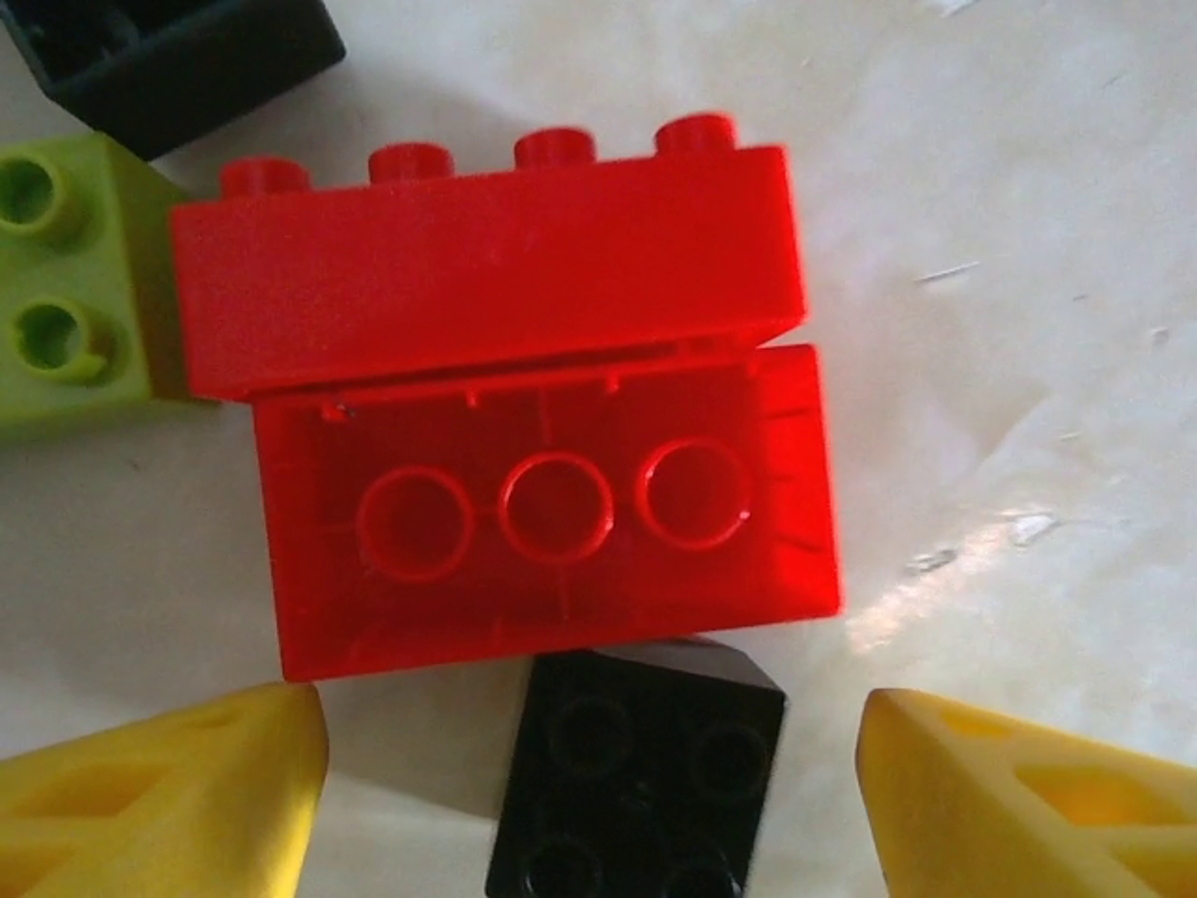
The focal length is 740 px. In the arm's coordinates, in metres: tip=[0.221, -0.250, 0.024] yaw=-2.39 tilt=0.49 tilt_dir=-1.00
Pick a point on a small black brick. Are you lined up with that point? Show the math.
Small black brick: at (638, 767)
Going straight down, the gripper lands at: (592, 723)
Error right in the picture ~ 0.005 m
Error up in the picture ~ -0.002 m
Picture right, in the arm's axes = (cos(yaw), sin(yaw)) = (cos(-2.39), sin(-2.39)) = (-0.731, -0.683)
Picture up, in the arm's axes = (-sin(yaw), cos(yaw)) = (0.683, -0.731)
Move = error right * picture right + error up * picture up = 0.005 * (-0.731, -0.683) + (-0.002) * (0.683, -0.731) = (-0.005, -0.002) m
New position = tip + move = (0.221, -0.250) + (-0.005, -0.002) = (0.216, -0.252) m
Length of the move = sqrt((-0.005)**2 + (-0.002)**2) = 0.005 m
Lined up (within 0.02 m)? 0.005 < 0.02, so yes
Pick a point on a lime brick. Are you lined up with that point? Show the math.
Lime brick: at (66, 279)
Going straight down, the gripper lands at: (592, 723)
Error right in the picture ~ -0.061 m
Error up in the picture ~ 0.054 m
Picture right, in the arm's axes = (cos(yaw), sin(yaw)) = (cos(-2.39), sin(-2.39)) = (-0.731, -0.683)
Picture up, in the arm's axes = (-sin(yaw), cos(yaw)) = (0.683, -0.731)
Move = error right * picture right + error up * picture up = -0.061 * (-0.731, -0.683) + 0.054 * (0.683, -0.731) = (0.081, 0.002) m
New position = tip + move = (0.221, -0.250) + (0.081, 0.002) = (0.302, -0.248) m
Length of the move = sqrt(0.081**2 + 0.002**2) = 0.081 m
Lined up (within 0.02 m)? 0.081 >= 0.02, so no
